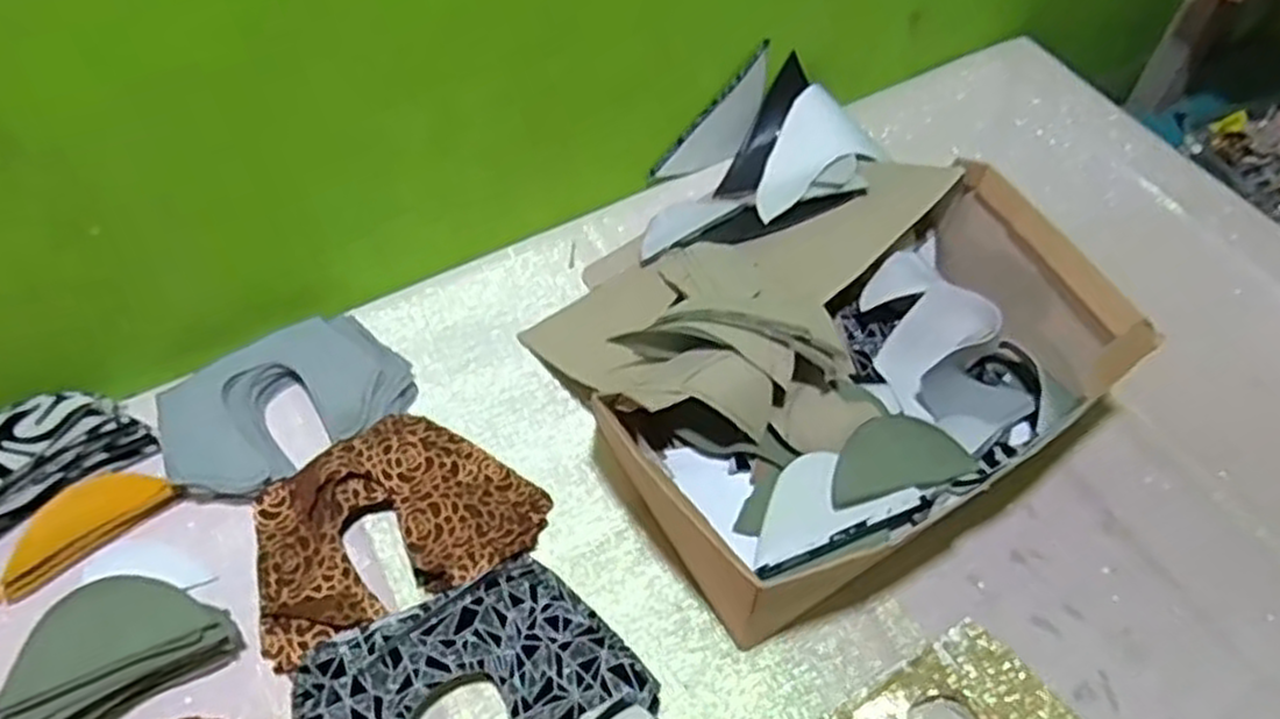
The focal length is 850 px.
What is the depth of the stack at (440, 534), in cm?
56.3
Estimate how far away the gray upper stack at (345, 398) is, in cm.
61.9
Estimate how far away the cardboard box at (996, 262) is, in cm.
61.9
